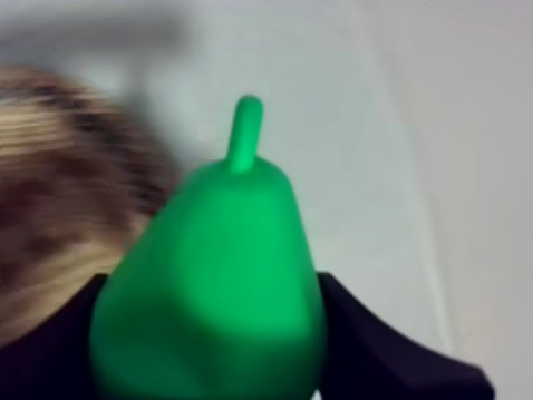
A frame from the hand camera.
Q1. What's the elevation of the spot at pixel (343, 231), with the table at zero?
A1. Roughly 0.0 cm.

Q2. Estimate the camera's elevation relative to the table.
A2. Roughly 30.3 cm.

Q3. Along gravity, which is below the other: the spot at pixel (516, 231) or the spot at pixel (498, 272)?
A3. The spot at pixel (498, 272).

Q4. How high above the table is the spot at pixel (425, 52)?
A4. Roughly 4.2 cm.

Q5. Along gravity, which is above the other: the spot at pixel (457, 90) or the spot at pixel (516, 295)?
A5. The spot at pixel (516, 295).

